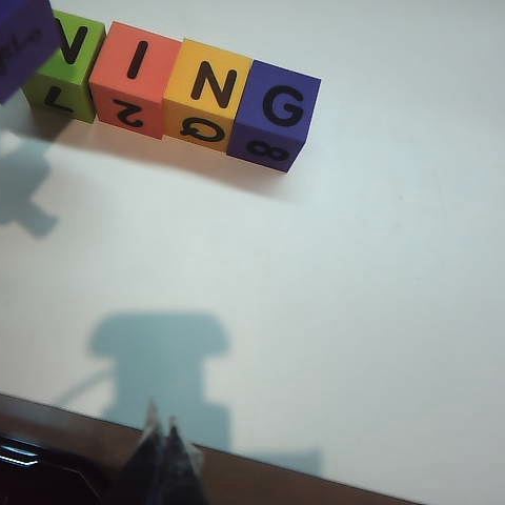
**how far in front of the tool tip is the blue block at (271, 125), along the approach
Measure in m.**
0.264 m

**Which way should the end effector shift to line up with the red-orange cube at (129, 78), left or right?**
left

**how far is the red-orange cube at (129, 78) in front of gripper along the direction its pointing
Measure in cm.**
27.7 cm

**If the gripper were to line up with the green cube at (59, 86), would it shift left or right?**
left

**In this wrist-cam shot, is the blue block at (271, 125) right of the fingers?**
yes

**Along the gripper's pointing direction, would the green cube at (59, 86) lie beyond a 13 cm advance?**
yes

